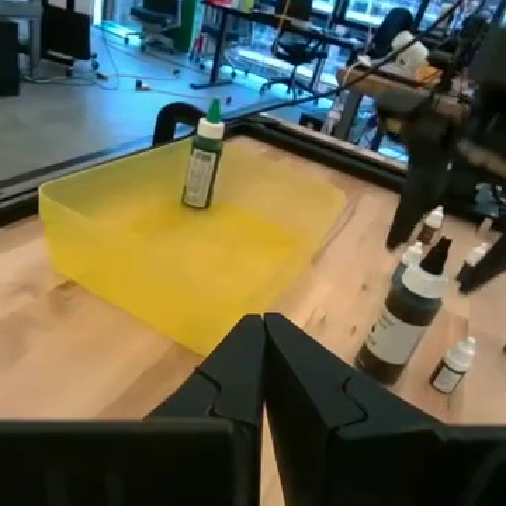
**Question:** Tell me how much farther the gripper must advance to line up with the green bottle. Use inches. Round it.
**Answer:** 16 inches

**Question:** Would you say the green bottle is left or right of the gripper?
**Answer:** Left

